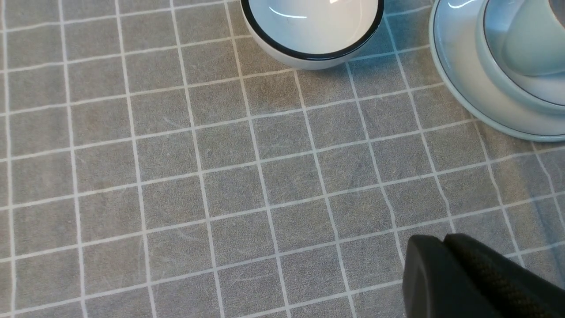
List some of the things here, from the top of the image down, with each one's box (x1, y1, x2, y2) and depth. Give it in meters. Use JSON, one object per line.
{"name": "white bowl", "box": [241, 0, 384, 70], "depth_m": 0.338}
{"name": "light blue plate", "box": [429, 0, 565, 142], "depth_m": 0.361}
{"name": "light blue cup", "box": [502, 0, 565, 76], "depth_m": 0.318}

